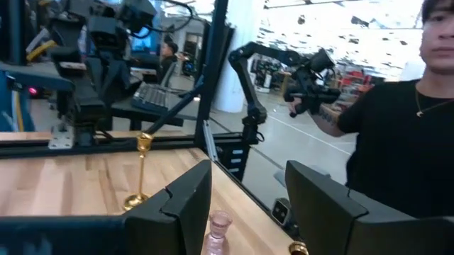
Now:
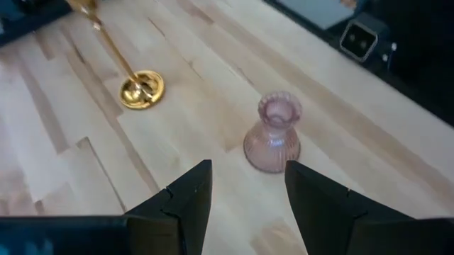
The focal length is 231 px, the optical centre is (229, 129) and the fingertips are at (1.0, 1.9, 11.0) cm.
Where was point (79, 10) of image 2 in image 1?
[139, 147]
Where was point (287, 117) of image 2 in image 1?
[223, 223]
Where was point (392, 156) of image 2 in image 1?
out of view
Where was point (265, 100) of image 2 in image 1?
[213, 215]
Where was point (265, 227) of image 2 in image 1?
out of view
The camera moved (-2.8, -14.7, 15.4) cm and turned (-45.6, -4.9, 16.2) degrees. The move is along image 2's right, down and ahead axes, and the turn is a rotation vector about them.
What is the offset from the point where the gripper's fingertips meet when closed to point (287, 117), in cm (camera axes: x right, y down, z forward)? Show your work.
In image 1: (223, 223)
Lens distortion: small
With the camera's turn undone = (223, 223) rotated by (45.6, 4.9, -16.2) degrees = (243, 26)
Parallax in y = 26 − 117 = -91 px
Pixels from centre = 26 − 129 = -103 px
Depth = (focal length × move down − pixels from centre × move ahead) ÷ parallax = (231 × (-14.7) − (-103) × 15.4) ÷ (-91) = (-3395.7 − (-1586.2)) ÷ (-91) = -1809.5 ÷ (-91) = 19.9 cm
Right of the camera = (x − centre x) × depth ÷ focal length = (287 − 229) × 19.9 ÷ 231 = 5.0 cm
Down from the camera = (y − centre y) × depth ÷ focal length = (117 − 129) × 19.9 ÷ 231 = -1.0 cm
Offset = (right, down, depth) − fingertips = (5.0, -1.0, 19.9) − (1.0, 1.9, 11.0) = (4.0, -2.9, 8.9) cm
Would the fingertips close on that exact spot? no
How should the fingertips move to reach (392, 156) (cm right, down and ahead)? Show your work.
In image 1: out of view, so can't triangulate
Estimated depth ≈ 26.5 cm
Right of the camera ≈ 19.1 cm
Down from the camera ≈ 3.1 cm
Offset = (right, down, depth) − fingertips = (19.1, 3.1, 26.5) − (1.0, 1.9, 11.0) = (18.1, 1.2, 15.5) cm
Would the fingertips close on that exact spot? no
